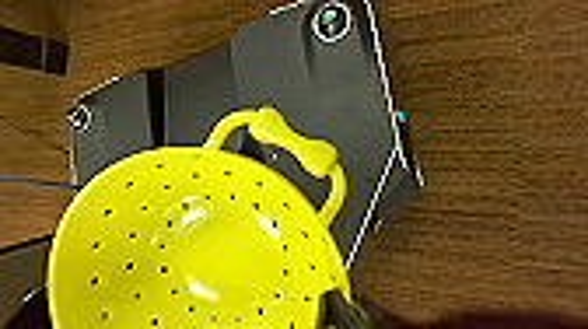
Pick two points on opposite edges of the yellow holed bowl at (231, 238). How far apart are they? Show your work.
True size ~ 12.2 cm
Edges: (57, 238), (330, 238)
Apparent size = 330 - 57 = 273 px
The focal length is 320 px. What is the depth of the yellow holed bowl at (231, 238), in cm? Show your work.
Depth = focal length * true size / apparent size = 320 * 12.2 / 273 = 14.3 cm
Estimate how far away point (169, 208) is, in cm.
15.3
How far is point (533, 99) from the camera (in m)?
0.600
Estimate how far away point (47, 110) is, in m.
1.106
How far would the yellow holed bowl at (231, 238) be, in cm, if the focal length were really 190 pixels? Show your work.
Depth = focal length * true size / apparent size = 190 * 12.2 / 273 = 8.5 cm
